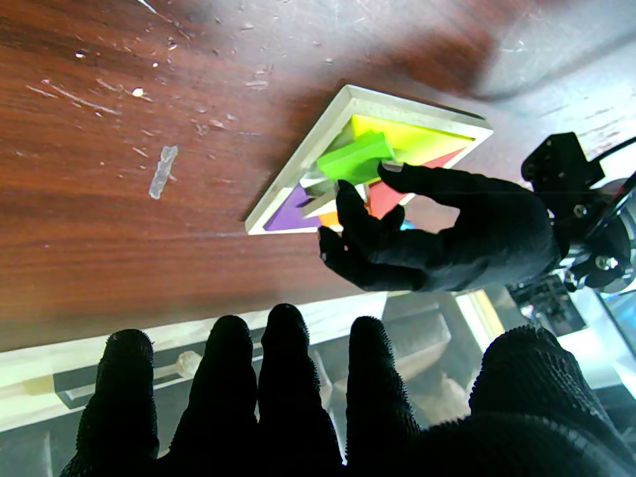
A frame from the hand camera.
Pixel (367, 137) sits 256 mm from the camera.
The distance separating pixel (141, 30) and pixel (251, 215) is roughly 187 mm.
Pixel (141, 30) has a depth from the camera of 147 mm.
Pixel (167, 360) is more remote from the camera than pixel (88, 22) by 397 mm.
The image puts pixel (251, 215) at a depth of 320 mm.
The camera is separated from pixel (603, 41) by 267 mm.
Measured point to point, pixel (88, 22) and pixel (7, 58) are 37 mm apart.
